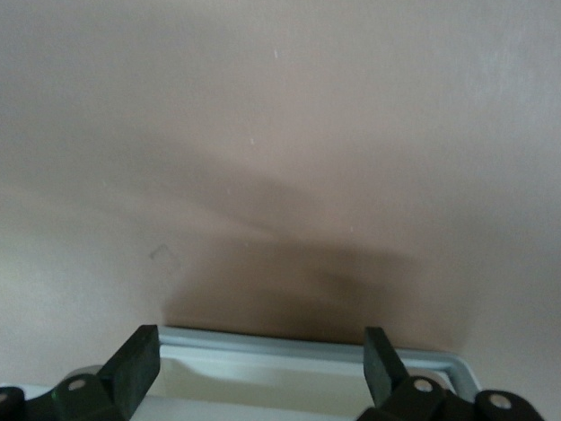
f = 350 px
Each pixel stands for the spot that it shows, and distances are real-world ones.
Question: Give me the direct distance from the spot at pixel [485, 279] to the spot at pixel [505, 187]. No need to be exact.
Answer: That's roughly 8 cm.

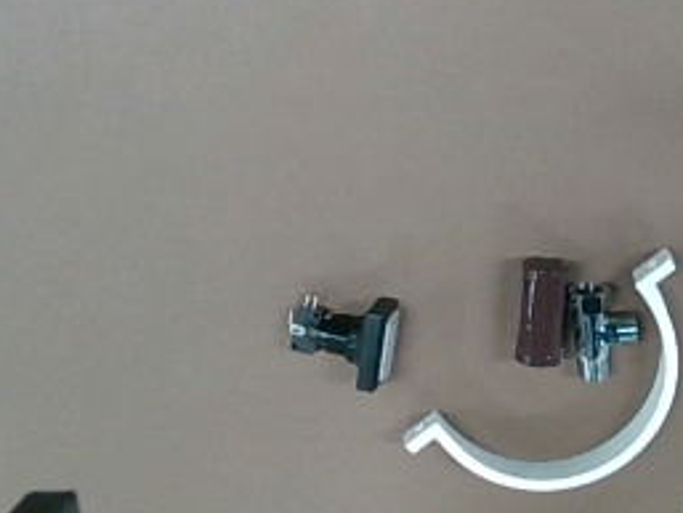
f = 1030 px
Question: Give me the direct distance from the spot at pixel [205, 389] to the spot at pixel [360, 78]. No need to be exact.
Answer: That's roughly 22 cm.

